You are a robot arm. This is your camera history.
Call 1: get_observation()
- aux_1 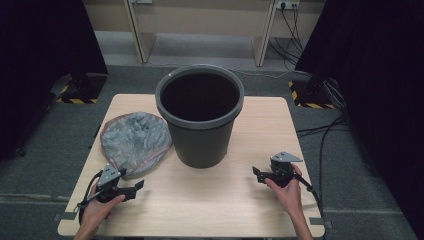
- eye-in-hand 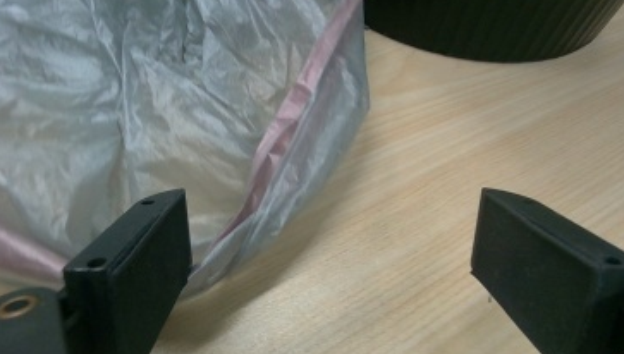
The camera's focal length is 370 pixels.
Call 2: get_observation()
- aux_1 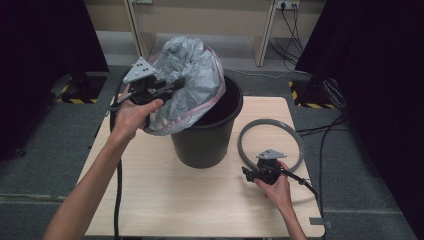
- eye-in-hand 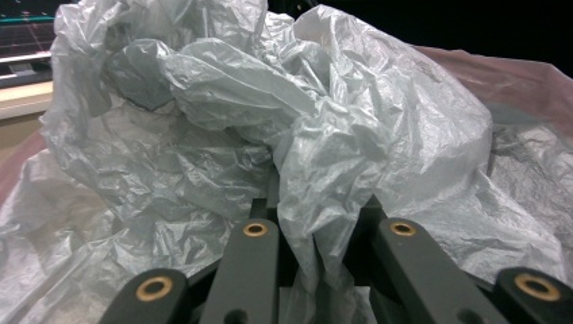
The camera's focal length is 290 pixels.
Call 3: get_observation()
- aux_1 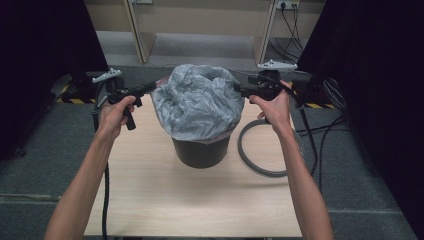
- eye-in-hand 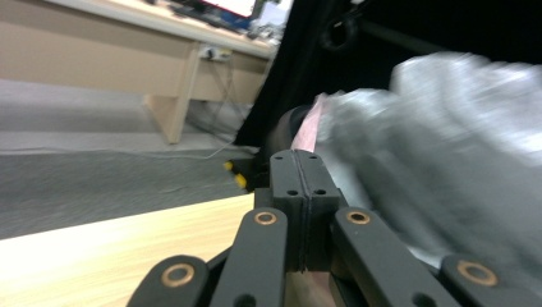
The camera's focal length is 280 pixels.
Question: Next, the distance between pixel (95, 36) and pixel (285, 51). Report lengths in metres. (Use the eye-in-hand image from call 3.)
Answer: 0.876

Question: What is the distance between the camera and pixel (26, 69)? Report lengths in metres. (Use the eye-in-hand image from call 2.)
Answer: 1.373

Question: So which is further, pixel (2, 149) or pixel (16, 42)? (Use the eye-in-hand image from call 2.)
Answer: pixel (16, 42)

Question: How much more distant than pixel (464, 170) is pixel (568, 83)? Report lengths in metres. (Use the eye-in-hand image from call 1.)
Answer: 0.048

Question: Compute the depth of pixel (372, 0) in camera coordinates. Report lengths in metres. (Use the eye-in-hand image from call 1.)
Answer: 0.229

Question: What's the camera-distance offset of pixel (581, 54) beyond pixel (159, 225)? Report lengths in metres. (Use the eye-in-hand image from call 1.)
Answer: 0.165

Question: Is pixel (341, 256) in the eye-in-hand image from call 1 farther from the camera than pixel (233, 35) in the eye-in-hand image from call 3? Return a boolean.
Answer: false

